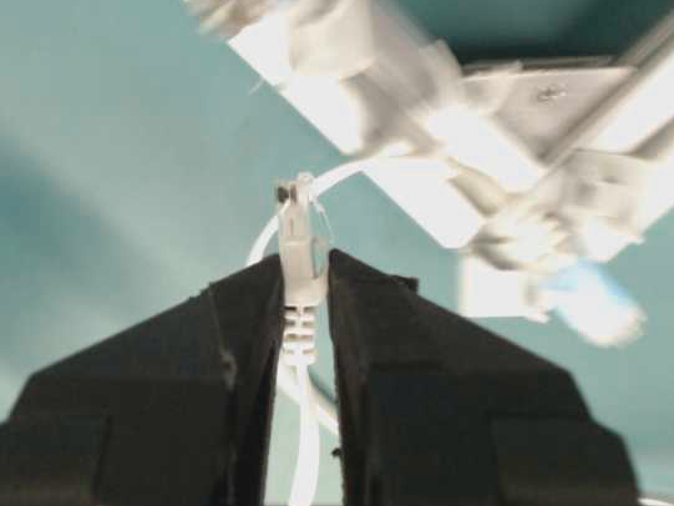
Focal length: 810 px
Guess how far the point at 655,367 is from the lens.
=> About 0.249 m.
How far is the point at 239,182 to the point at 18,201?
=> Roughly 0.070 m in a straight line.
Distance from camera: which is greater, the point at 545,405 or the point at 373,195?
=> The point at 373,195 lies farther out.
Need the closer of the point at 18,201 and the point at 465,74 to the camera.
=> The closer one is the point at 465,74.
Compute the depth of the point at 239,182 in camera coordinates.
=> Looks like 0.239 m.
Estimate depth: the point at 411,200.
=> 0.205 m or so.
So how far is the point at 465,74 from the point at 655,367?
=> Just about 0.111 m.
